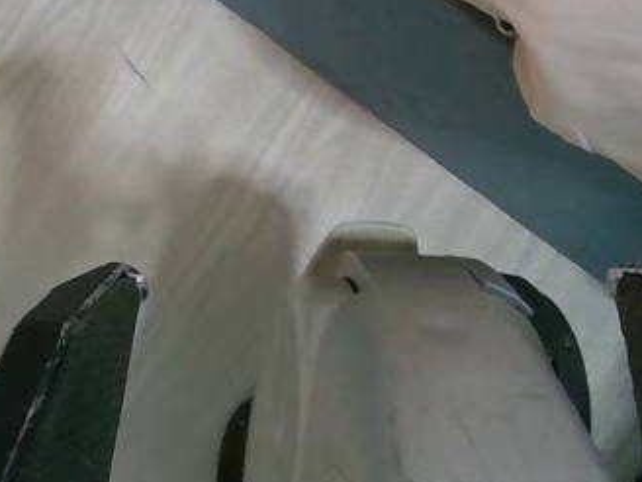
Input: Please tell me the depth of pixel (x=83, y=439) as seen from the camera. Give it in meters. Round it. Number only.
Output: 0.09
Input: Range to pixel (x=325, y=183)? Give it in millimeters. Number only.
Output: 544
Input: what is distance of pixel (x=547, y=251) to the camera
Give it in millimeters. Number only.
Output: 559
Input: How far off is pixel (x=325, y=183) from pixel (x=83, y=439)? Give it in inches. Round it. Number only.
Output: 18
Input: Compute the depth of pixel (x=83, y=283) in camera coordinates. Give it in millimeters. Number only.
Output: 100
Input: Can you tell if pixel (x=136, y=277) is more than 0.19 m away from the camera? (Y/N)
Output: N.
